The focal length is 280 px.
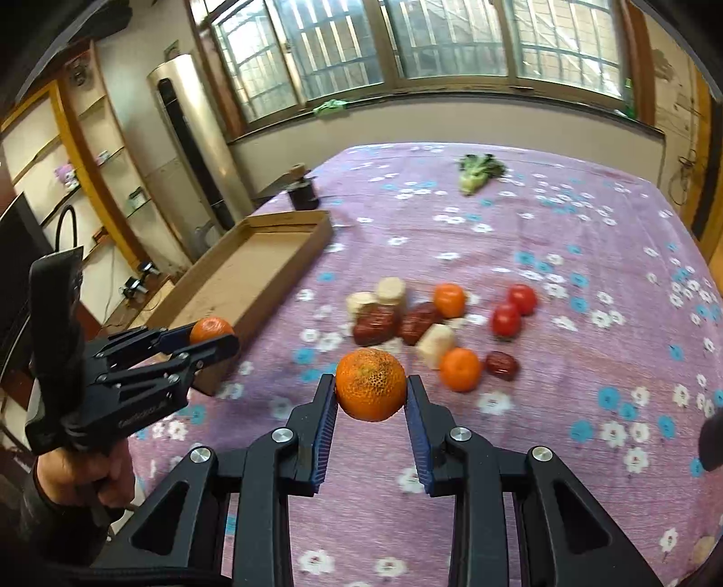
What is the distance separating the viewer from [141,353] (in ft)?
0.55

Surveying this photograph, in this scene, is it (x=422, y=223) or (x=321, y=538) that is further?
(x=422, y=223)

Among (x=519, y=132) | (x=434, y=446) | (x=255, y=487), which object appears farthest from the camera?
(x=519, y=132)

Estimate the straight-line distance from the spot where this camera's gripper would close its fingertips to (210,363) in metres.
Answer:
0.12

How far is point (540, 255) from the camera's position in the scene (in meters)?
0.29

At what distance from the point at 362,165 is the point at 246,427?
0.62 m

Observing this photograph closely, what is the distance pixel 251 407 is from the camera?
24.0cm

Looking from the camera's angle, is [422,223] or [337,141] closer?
[422,223]

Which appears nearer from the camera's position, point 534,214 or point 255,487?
point 255,487

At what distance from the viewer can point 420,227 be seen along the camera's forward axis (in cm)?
37.4

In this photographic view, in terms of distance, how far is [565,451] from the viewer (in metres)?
0.15

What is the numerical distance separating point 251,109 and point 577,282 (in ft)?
7.88

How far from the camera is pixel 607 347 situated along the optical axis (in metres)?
0.19

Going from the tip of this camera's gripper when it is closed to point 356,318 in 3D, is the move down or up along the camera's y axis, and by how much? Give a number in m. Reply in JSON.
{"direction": "up", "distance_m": 0.030}

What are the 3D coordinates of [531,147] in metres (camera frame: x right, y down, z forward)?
(0.741, -0.751, 0.950)

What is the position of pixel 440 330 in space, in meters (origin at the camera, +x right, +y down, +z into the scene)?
(0.058, 0.016, 0.223)

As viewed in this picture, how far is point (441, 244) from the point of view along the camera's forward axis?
1.111 feet

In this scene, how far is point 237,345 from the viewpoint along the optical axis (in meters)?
0.19

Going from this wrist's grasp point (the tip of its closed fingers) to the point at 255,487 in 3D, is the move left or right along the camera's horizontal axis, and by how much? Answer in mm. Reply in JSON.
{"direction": "left", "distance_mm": 29}

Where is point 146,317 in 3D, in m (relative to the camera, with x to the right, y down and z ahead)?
(-1.414, 0.037, 1.353)

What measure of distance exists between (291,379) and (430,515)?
0.17 meters

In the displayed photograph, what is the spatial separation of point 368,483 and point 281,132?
194.7 centimetres

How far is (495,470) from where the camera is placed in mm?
59

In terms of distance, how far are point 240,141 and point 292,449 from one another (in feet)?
7.55

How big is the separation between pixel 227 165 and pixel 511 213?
6.524 ft

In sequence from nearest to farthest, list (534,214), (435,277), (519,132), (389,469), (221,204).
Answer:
1. (389,469)
2. (435,277)
3. (534,214)
4. (519,132)
5. (221,204)

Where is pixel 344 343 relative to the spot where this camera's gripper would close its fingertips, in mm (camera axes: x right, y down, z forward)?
(-25, -5, 140)
